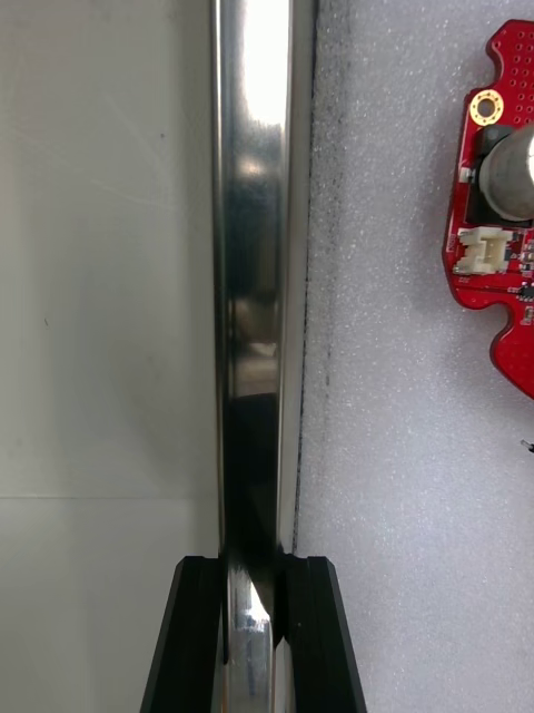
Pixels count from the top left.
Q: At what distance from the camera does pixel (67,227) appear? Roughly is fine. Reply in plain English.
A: From where the picture was taken, pixel (67,227) is about 9 centimetres away.
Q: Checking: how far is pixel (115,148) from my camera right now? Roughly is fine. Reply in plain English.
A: From the lens, pixel (115,148) is about 9 centimetres away.
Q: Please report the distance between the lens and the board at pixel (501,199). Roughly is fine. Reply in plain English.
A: The depth of the board at pixel (501,199) is 8 centimetres.
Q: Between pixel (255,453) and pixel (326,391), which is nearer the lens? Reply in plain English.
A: Of pixel (326,391) and pixel (255,453), the lower depth value goes to pixel (255,453).
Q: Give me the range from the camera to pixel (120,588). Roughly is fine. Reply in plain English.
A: In this image, the depth of pixel (120,588) is roughly 13 centimetres.
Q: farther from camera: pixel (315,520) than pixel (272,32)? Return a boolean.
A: True
